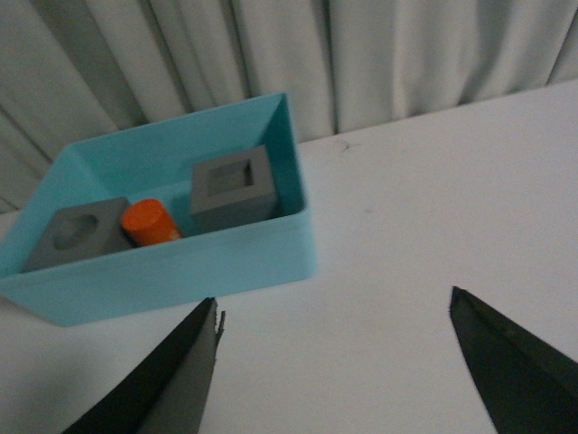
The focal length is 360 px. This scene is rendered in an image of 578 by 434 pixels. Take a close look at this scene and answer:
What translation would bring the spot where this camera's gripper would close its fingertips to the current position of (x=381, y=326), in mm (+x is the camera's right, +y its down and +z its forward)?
(78, 76, 234)

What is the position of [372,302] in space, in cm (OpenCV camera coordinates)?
(8.1, 7.9, 35.3)

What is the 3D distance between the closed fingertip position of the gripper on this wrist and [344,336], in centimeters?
25.3

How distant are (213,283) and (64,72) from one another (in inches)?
12.86

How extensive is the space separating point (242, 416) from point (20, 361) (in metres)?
0.265

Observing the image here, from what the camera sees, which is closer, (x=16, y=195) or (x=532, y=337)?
(x=532, y=337)

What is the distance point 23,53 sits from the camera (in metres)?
0.416

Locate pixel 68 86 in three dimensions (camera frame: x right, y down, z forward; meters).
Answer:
(-0.282, -0.172, 0.453)

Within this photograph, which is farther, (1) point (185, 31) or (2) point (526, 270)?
(1) point (185, 31)

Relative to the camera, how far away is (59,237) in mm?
387

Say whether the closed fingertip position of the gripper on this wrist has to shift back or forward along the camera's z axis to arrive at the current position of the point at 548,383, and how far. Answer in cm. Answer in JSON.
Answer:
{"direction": "back", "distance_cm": 3.4}

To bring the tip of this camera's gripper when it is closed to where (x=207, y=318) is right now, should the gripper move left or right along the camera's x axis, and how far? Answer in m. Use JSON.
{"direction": "left", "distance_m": 0.028}

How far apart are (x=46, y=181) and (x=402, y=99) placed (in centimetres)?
49.7

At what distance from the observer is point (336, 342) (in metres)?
0.333

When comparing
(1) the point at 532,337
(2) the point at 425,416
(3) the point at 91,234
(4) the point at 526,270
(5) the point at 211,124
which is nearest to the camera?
(1) the point at 532,337

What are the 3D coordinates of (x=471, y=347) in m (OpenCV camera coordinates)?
(0.046, 0.032, 0.089)

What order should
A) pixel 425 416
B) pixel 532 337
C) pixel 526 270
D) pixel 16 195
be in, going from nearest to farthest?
pixel 532 337
pixel 425 416
pixel 526 270
pixel 16 195

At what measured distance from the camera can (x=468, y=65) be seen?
0.518m

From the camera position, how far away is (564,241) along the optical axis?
35.6 cm

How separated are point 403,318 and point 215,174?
9.77 inches

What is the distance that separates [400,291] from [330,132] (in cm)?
29.9

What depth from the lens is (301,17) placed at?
0.433 m

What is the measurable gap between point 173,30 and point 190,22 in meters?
0.024

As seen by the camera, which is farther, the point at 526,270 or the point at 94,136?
the point at 94,136

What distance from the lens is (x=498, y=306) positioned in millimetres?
325

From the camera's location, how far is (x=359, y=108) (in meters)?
0.533

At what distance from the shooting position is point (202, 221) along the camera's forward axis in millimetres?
372
